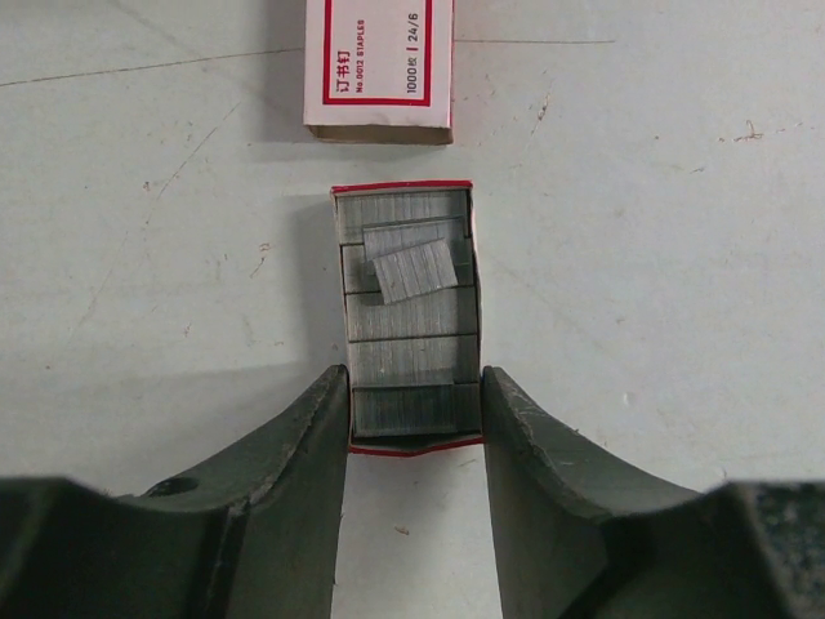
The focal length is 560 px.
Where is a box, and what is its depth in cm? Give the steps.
Pixel: (379, 41)
Edges: (306, 70), (450, 72)
Size in the image = sqrt((450 - 306)**2 + (72 - 70)**2) = 144 px
Real size ~ 3.6 cm
Depth = focal length * real size / size in the image = 560 * 3.6 / 144 = 14.0 cm
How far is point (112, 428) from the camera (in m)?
0.154
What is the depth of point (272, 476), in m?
0.077
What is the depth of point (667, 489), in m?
0.070
